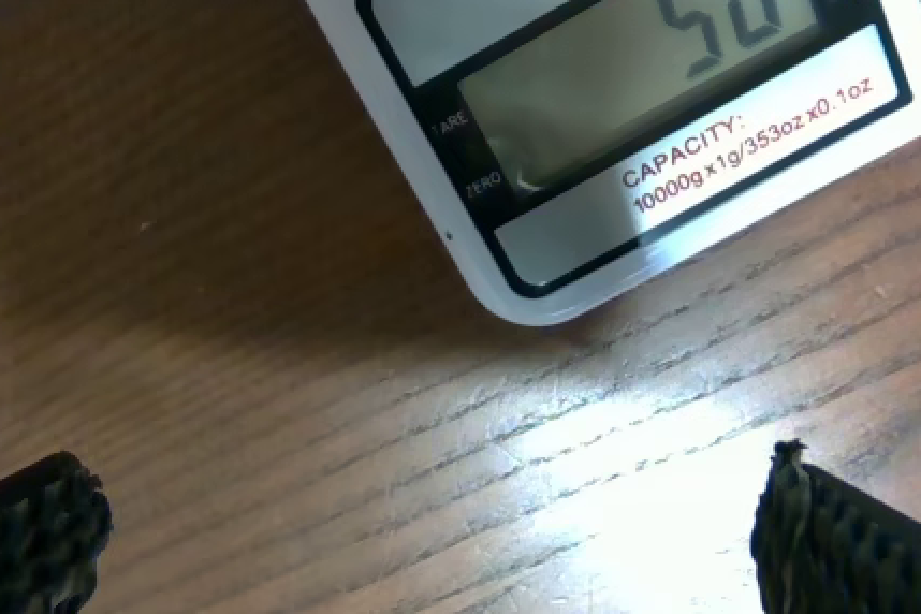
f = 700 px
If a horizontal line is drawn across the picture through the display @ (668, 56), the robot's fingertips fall below it.
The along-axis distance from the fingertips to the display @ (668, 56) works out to 3.5 cm.
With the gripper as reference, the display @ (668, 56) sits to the right.
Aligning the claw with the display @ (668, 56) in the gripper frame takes 3.6 cm to the right and 5.4 cm up.
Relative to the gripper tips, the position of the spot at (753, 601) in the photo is lower.
